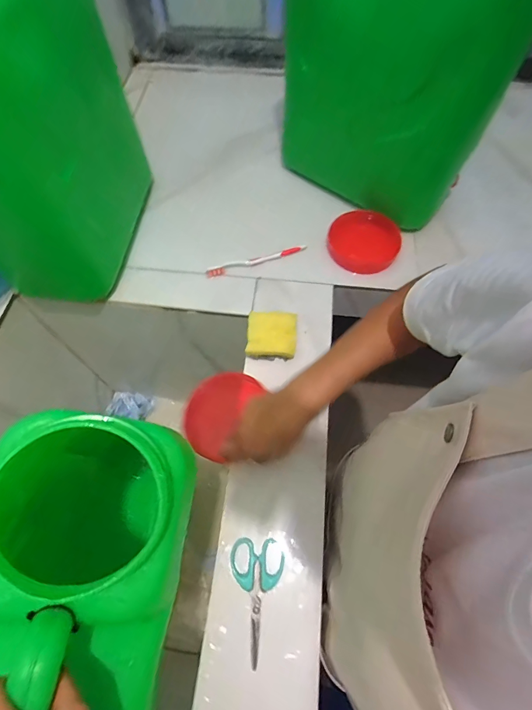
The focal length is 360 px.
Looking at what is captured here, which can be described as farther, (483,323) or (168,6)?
(168,6)

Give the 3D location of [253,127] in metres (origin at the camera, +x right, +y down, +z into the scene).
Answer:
(-0.034, -0.608, 0.965)

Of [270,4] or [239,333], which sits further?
[270,4]

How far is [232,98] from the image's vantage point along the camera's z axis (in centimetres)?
90.3

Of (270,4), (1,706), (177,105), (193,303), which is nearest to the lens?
(1,706)

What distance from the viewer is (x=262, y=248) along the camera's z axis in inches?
32.27

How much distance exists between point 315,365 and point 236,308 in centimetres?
22.1

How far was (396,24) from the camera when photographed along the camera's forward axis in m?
0.467

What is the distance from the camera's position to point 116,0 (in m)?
0.769

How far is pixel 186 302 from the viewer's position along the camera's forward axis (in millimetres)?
588

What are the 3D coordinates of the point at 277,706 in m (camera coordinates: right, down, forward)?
(0.012, 0.367, 0.376)

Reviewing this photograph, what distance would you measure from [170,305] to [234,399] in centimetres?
19.7

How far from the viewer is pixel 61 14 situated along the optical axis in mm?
409

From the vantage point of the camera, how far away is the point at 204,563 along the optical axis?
2.540 feet

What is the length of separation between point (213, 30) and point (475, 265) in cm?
89.5

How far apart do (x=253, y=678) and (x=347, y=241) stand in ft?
1.988

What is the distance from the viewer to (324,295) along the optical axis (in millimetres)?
595

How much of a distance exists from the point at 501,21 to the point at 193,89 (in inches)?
26.11

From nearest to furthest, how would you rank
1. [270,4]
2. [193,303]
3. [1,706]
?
[1,706] < [193,303] < [270,4]

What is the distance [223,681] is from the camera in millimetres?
385

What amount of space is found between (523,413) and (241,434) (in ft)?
0.921

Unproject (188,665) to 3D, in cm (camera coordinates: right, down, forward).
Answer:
(-14.6, 58.1, 67.4)

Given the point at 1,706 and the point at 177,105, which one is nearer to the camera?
the point at 1,706
